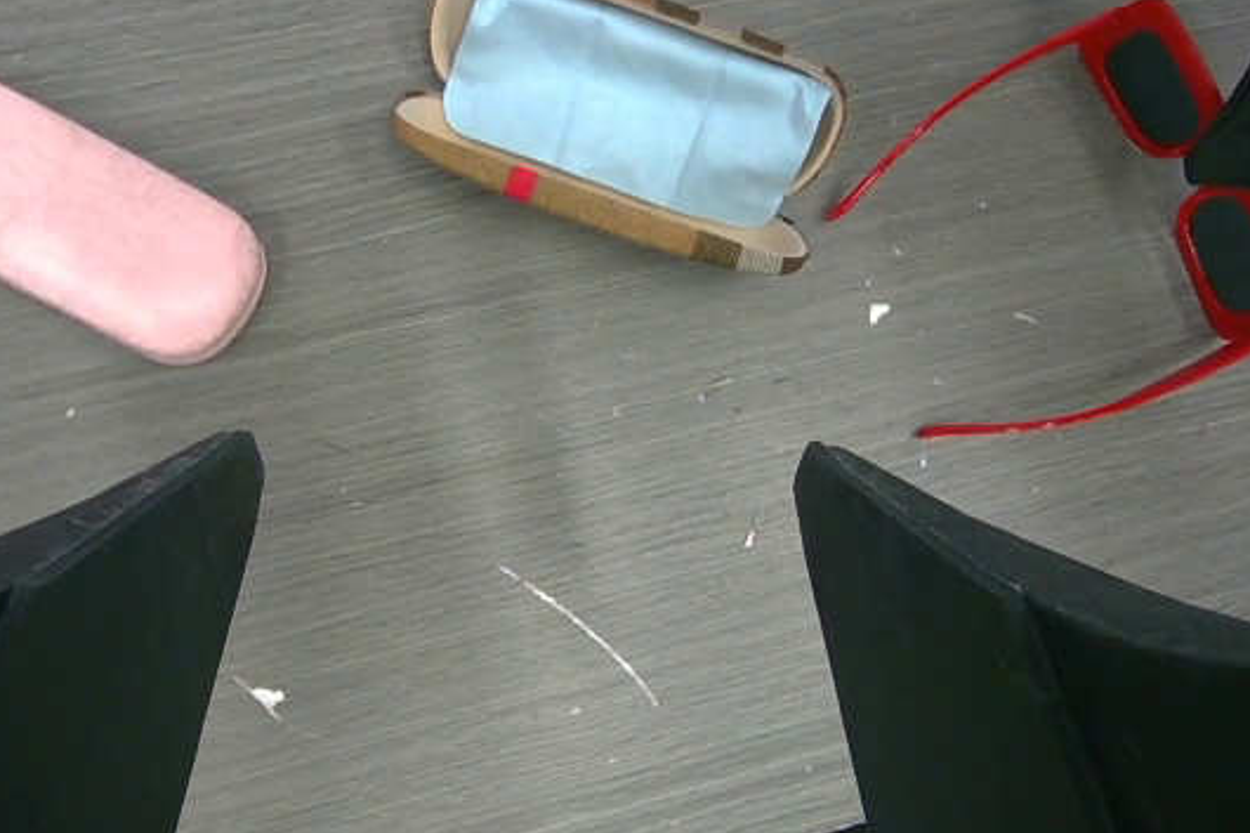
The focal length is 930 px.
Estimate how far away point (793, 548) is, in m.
0.362
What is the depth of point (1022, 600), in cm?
8.3
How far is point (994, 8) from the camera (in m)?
0.400
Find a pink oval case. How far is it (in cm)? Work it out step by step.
Location: (38, 237)
Edge pixels: (1, 279), (81, 126)
Span in the image = √((81 − 1)² + (279 − 126)²) = 173 px
True span ≈ 5.9 cm
Depth = focal length × true span ÷ span in the image = 930 × 5.9 ÷ 173 = 31.7 cm
